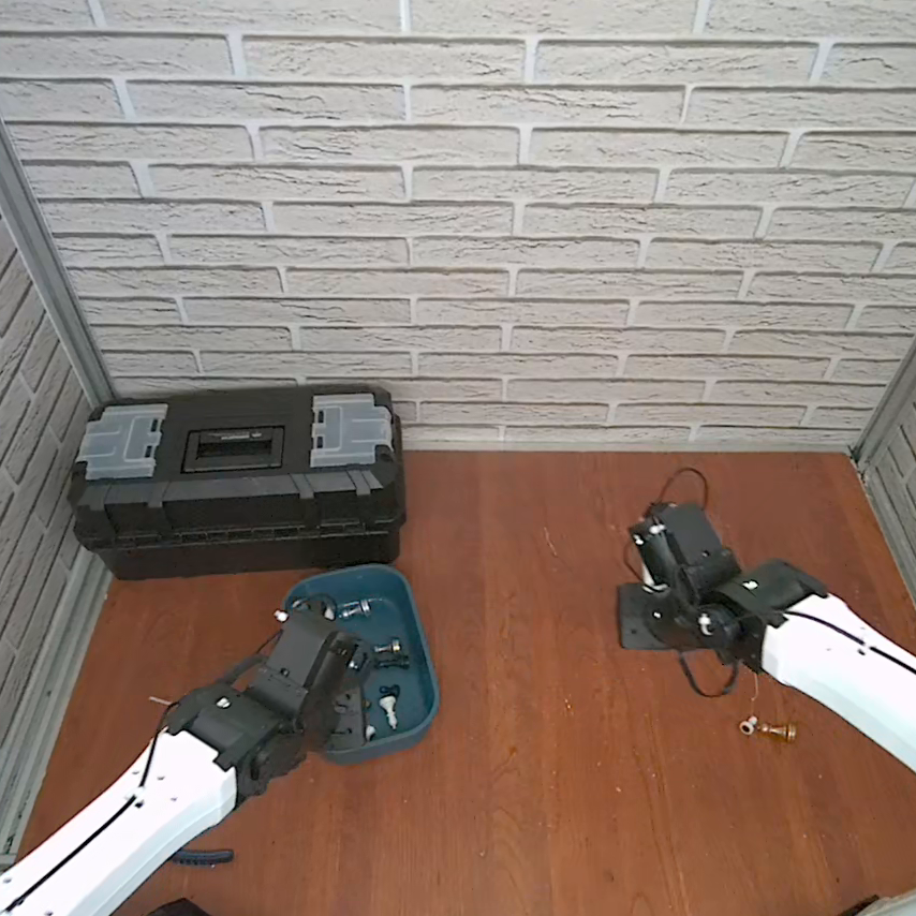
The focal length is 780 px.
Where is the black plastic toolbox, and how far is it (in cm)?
(225, 479), 94.8 cm
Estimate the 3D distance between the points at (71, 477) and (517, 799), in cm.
66.3
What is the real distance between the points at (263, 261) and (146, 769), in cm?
71.6
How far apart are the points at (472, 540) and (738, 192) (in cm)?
56.3
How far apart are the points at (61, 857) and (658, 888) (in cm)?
60.7
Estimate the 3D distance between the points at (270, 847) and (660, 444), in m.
0.833
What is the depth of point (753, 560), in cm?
109.7
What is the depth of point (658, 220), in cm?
97.6
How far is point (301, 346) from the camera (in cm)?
113.3
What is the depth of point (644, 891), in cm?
82.5
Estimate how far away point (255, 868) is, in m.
0.835
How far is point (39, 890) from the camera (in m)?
0.446
